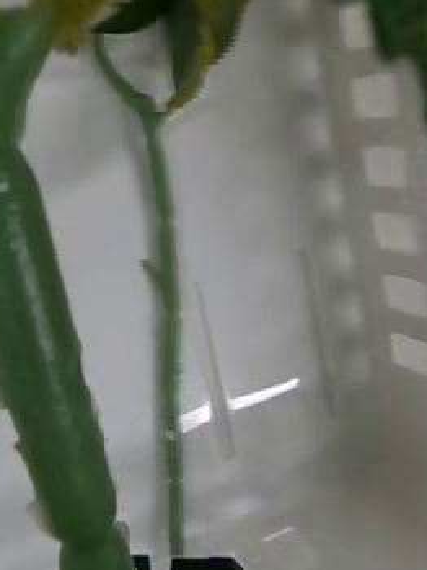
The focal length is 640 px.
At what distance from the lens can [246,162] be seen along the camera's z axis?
0.788 feet

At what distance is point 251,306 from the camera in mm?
252

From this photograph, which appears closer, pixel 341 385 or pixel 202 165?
pixel 202 165

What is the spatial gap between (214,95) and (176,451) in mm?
135

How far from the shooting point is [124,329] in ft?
0.766

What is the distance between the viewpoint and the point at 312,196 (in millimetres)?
254

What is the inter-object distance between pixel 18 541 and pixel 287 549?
0.342 feet

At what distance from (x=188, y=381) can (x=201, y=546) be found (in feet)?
0.228

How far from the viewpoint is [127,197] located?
0.225 metres

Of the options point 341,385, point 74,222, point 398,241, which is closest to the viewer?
point 74,222

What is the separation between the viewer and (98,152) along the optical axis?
21.8 centimetres

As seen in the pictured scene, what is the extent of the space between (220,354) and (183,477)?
51 mm

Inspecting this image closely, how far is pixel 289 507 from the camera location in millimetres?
275

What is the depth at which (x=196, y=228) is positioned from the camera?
0.778 feet

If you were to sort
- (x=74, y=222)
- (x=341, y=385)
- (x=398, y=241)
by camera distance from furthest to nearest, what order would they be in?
(x=341, y=385)
(x=398, y=241)
(x=74, y=222)

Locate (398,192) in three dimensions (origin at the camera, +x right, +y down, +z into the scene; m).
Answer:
(0.066, -0.033, 0.237)

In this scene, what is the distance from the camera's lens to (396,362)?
0.270 meters

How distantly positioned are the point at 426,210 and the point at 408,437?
10.0 centimetres

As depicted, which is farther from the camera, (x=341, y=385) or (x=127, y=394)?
(x=341, y=385)

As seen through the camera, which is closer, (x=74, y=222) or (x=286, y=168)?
(x=74, y=222)

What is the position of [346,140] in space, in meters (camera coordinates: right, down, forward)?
(0.050, -0.055, 0.248)

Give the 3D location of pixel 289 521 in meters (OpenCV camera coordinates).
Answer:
(0.030, 0.097, 0.271)
